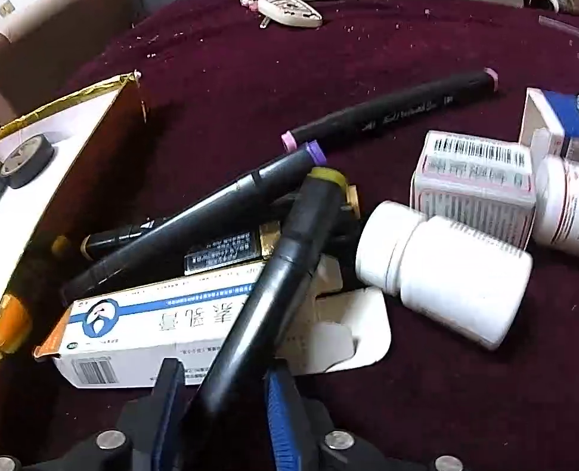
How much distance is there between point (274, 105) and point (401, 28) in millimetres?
153

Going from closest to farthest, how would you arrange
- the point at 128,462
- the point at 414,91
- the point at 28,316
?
the point at 128,462 → the point at 28,316 → the point at 414,91

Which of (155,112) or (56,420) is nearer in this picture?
(56,420)

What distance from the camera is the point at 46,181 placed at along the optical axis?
0.258 m

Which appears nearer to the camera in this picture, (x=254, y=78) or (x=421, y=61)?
(x=421, y=61)

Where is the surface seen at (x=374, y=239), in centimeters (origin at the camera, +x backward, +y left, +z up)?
(-11.9, -2.8, -0.1)

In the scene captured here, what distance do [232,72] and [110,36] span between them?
1.459 meters

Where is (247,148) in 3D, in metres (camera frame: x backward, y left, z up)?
(-0.214, 0.024, 0.052)

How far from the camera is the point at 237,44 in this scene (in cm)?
33.3

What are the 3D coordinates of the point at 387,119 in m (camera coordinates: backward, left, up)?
(-0.191, -0.055, 0.064)

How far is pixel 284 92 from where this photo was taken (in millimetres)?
247

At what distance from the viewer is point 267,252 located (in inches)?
5.49

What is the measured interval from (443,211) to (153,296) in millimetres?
115

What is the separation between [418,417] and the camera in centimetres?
10.6

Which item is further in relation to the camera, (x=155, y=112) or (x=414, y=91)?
(x=155, y=112)

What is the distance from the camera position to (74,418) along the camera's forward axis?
128 millimetres

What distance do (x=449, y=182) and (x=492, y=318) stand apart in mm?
48

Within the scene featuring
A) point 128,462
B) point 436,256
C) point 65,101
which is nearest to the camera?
point 128,462

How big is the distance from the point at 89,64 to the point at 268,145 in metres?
0.429

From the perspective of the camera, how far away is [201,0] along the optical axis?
50.9cm

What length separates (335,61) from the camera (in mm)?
259

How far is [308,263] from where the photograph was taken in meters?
0.115

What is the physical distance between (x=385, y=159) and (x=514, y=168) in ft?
0.249
